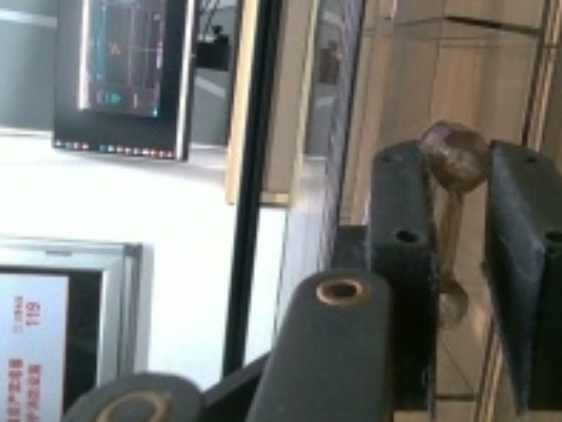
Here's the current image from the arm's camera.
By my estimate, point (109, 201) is 1.44 m from the camera.
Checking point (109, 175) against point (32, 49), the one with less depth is point (109, 175).
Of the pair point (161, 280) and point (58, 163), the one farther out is point (58, 163).
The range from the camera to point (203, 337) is 1.50 m.
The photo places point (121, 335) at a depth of 1.50 m.
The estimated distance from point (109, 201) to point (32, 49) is 0.78 m.
